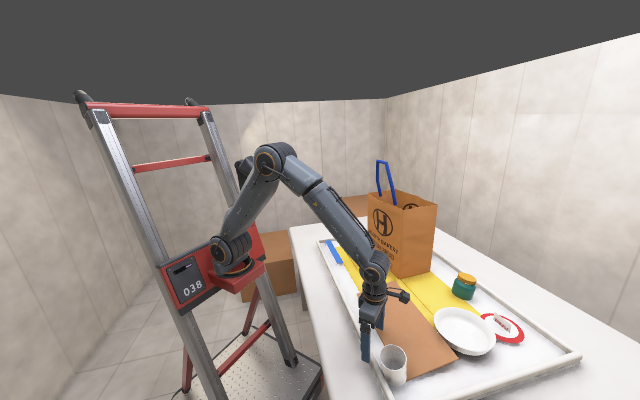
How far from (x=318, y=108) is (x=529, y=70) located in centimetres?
177.4

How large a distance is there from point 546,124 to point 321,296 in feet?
4.68

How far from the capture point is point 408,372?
662 millimetres

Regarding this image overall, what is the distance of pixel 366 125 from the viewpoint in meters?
2.73

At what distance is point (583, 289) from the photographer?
1.12m

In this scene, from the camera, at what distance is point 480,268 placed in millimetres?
1133

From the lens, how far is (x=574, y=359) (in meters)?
0.66

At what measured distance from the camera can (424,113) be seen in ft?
6.78

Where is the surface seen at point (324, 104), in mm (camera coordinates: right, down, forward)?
(50, -1062, 2553)

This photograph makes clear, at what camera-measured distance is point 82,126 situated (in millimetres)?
1794

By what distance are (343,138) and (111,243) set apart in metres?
2.44

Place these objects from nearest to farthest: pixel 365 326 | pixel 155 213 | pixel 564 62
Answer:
1. pixel 365 326
2. pixel 564 62
3. pixel 155 213

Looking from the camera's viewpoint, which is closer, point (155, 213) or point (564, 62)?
point (564, 62)

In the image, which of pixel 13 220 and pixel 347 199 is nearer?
pixel 13 220

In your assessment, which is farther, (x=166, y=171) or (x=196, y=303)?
(x=166, y=171)

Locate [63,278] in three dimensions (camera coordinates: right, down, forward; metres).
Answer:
(-1.660, 0.508, 1.485)

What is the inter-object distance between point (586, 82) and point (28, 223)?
2945mm

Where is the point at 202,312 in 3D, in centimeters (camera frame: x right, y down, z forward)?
(-98.9, 94.7, 193.2)

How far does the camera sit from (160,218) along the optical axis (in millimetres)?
2510

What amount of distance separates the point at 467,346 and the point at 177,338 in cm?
189.1

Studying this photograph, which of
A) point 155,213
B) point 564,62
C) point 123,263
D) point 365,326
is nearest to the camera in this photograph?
point 365,326

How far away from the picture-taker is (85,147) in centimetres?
179.8

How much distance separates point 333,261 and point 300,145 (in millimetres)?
1704
